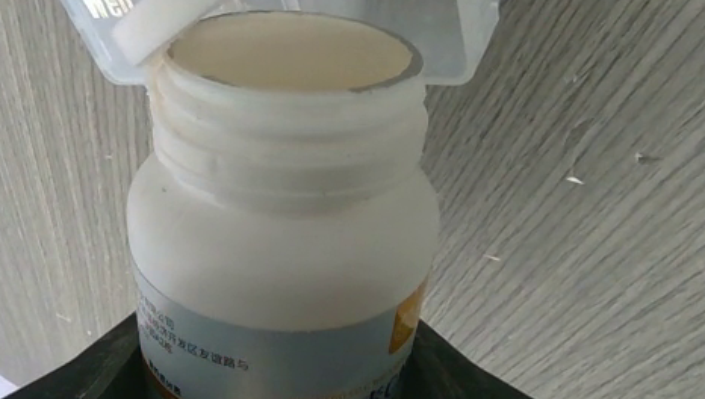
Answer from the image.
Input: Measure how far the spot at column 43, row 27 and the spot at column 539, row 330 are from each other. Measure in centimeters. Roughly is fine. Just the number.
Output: 16
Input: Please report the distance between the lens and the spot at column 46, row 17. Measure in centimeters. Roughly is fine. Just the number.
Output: 18
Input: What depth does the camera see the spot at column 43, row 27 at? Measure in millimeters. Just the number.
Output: 181
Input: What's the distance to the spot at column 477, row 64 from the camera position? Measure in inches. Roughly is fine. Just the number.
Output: 5
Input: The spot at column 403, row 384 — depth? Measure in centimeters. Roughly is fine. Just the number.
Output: 11
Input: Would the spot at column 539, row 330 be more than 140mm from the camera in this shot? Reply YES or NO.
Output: YES.
